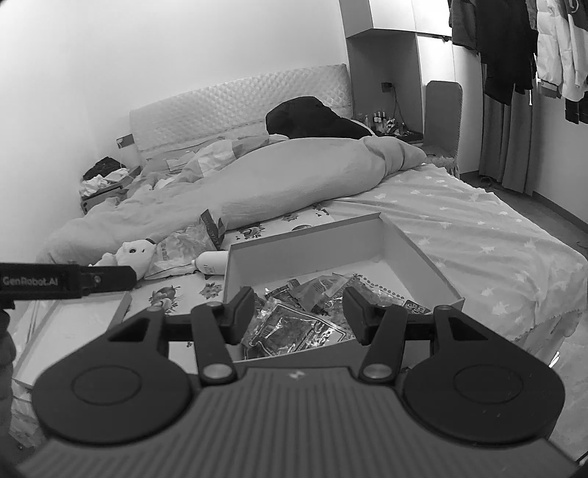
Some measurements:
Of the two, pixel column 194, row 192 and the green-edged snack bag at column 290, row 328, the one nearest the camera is the green-edged snack bag at column 290, row 328.
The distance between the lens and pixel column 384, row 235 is fifty-seven centimetres.
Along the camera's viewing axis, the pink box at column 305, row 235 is fifty-seven centimetres out.
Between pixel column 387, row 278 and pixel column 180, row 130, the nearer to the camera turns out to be pixel column 387, row 278.
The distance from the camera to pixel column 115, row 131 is one hundred eighty-six centimetres.
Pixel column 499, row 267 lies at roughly forty-eight centimetres from the camera.
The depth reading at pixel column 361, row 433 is four centimetres.
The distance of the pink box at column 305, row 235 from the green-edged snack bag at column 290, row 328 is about twenty-one centimetres.
